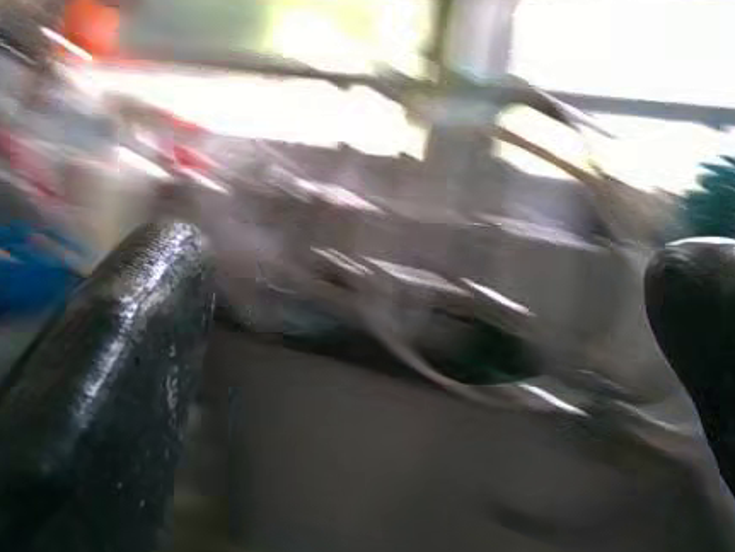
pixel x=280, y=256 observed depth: 0.664 metres
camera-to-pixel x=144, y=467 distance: 0.069 metres
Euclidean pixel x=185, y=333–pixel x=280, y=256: 0.585 metres
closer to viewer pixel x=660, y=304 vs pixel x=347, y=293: pixel x=660, y=304
